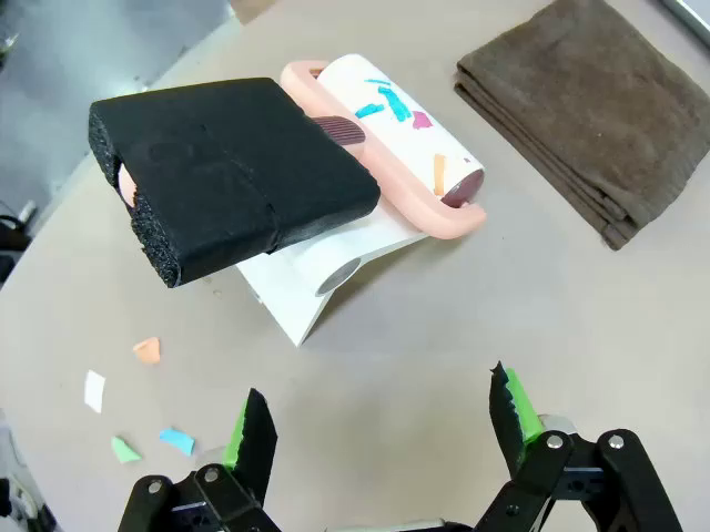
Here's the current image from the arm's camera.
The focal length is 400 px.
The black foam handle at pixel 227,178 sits 118 mm from the camera.
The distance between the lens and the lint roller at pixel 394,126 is 186 mm.
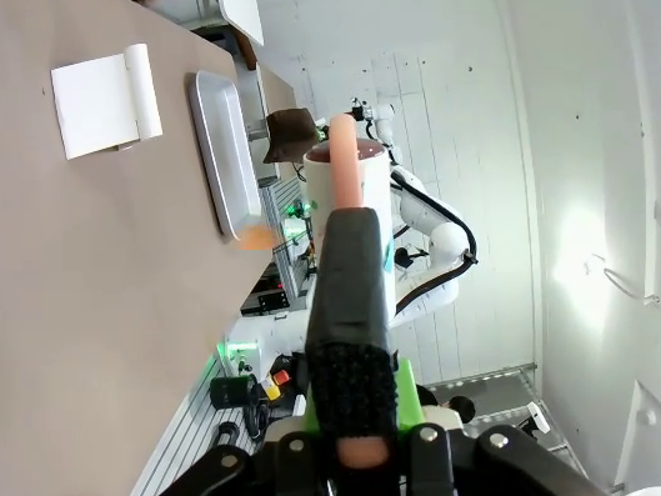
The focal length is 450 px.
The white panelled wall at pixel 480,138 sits 3709 mm from the camera.
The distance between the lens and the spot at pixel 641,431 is 2267 mm.
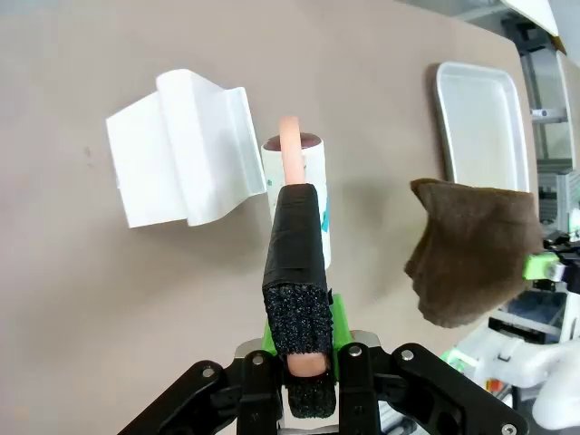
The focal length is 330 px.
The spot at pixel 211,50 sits 289 mm from the camera.
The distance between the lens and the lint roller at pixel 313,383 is 108 mm.
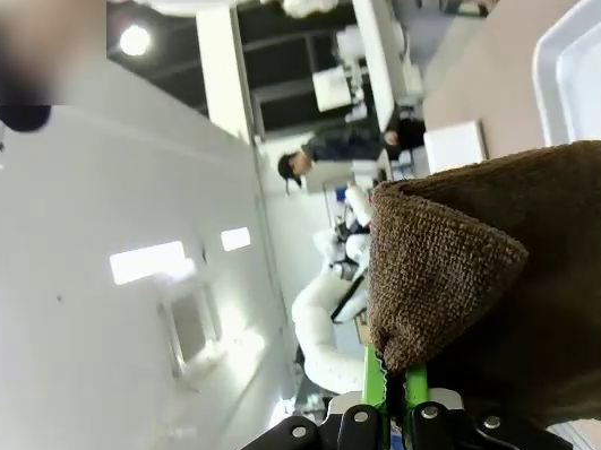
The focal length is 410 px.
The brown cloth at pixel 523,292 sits 114 mm from the camera.
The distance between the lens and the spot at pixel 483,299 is 103 mm.
